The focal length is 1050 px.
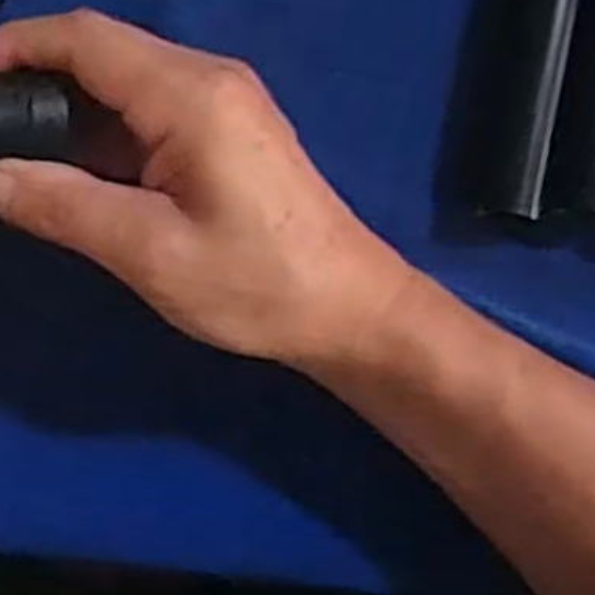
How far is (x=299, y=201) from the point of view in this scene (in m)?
0.301

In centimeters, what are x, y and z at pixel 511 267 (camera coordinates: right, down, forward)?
(7.2, -1.1, 36.2)

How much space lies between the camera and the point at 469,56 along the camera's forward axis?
36.7 centimetres

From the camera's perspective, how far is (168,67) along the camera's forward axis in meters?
0.290

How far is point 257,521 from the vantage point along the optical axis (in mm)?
395

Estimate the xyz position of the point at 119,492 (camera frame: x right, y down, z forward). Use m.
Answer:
(-0.069, 0.074, 0.410)

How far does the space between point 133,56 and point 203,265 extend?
62mm

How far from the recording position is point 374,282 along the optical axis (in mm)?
310

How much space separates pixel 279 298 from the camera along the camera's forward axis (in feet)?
0.978

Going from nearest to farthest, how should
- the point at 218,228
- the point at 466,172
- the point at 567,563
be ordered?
the point at 218,228
the point at 567,563
the point at 466,172

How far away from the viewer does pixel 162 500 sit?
0.405 m

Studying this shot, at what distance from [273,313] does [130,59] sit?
8.2cm

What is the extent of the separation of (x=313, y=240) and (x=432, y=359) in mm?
48

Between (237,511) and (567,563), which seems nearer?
(567,563)

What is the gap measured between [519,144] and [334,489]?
137 mm

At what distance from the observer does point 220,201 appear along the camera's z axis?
29.0cm

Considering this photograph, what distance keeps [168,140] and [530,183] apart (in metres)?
0.133

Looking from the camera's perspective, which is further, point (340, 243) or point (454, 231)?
point (454, 231)

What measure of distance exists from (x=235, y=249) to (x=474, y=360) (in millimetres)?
76

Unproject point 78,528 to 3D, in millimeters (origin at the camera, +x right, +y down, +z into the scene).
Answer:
(-85, 88, 411)

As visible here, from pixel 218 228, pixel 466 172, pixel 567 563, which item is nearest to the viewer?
pixel 218 228

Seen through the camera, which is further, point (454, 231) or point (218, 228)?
point (454, 231)

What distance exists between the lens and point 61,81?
0.304 m
